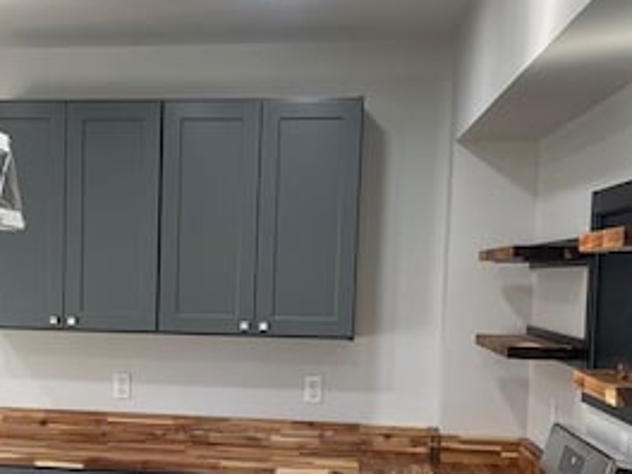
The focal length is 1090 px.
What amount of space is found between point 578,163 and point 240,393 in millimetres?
1579

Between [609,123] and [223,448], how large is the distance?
185 centimetres

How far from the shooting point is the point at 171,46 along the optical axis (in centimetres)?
442

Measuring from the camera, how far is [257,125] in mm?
4144

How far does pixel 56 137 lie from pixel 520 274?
1.82 metres

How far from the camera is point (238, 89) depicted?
4.44m

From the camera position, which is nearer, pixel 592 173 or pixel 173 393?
pixel 592 173

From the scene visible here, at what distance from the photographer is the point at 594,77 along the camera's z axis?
2897mm

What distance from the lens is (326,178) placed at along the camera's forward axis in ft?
13.6

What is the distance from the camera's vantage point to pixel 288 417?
4375 millimetres

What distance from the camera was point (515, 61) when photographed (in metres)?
2.86

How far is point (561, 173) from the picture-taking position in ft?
12.6

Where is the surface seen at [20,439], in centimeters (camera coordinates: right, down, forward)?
(-118, 81, 424)

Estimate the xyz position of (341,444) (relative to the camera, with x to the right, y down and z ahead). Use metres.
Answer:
(0.10, 0.82, 4.32)

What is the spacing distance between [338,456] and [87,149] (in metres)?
1.50

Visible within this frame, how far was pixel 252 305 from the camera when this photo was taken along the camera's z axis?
13.5ft

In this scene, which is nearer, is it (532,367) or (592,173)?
(592,173)

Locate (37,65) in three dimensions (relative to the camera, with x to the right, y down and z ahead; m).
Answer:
(-1.13, -0.70, 4.44)

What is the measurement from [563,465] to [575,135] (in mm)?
1084

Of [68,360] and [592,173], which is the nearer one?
[592,173]

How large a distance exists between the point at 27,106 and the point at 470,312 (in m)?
1.85
